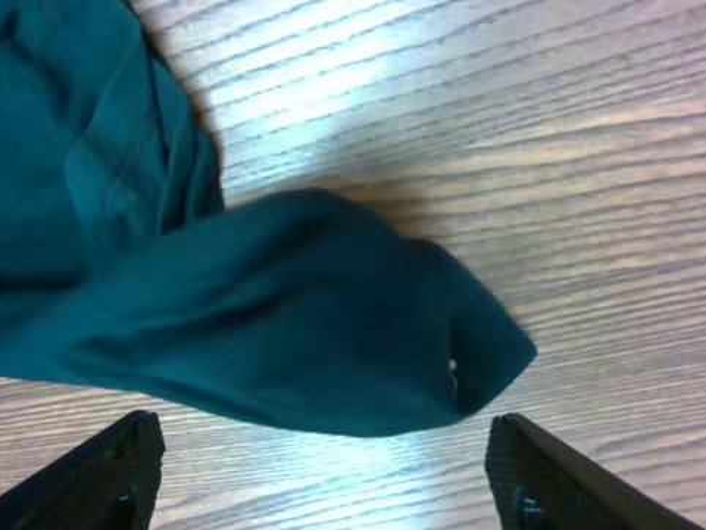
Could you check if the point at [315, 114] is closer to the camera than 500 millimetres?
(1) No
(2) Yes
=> (2)
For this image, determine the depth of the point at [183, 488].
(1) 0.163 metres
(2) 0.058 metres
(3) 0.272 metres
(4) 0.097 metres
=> (3)
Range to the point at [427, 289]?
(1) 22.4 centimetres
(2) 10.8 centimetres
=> (1)
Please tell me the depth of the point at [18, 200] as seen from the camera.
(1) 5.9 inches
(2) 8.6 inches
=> (2)
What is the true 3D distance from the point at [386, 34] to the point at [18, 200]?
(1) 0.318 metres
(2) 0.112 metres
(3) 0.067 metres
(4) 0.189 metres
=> (4)
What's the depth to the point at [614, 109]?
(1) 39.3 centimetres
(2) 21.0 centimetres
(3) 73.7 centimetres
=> (2)
